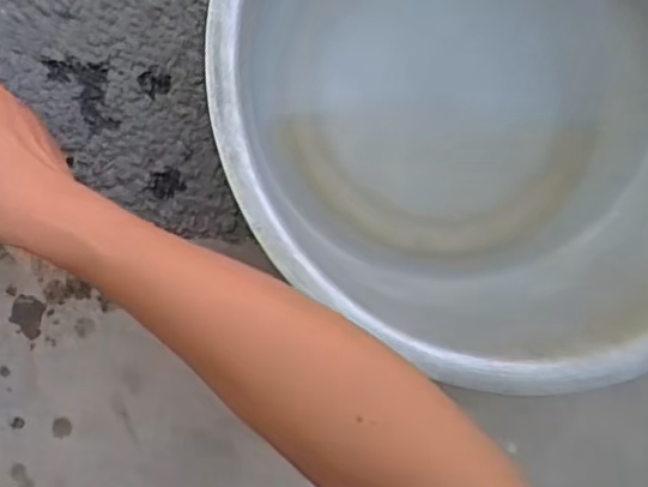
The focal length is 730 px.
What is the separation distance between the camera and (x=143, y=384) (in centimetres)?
48.1

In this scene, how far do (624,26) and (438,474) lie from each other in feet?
1.157

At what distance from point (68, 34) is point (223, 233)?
0.550ft

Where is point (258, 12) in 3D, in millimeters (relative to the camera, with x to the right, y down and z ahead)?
(-43, -144, 452)

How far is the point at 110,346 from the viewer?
0.471 meters

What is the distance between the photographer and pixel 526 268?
0.506m

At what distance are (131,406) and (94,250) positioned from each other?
185 mm

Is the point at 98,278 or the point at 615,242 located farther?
the point at 615,242

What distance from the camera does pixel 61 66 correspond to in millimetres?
451

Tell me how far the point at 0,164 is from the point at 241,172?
0.398 feet

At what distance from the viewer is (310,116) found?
19.48 inches

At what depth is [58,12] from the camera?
44.9 centimetres

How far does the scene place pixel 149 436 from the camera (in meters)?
0.487

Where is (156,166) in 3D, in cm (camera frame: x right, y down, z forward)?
(-11.3, -5.2, 47.5)

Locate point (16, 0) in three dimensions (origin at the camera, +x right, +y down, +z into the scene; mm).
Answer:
(-199, -158, 439)

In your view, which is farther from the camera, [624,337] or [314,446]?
[624,337]

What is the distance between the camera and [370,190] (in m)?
0.519

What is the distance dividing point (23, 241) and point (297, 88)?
223 millimetres

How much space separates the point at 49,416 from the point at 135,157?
181 millimetres

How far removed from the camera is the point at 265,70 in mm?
467
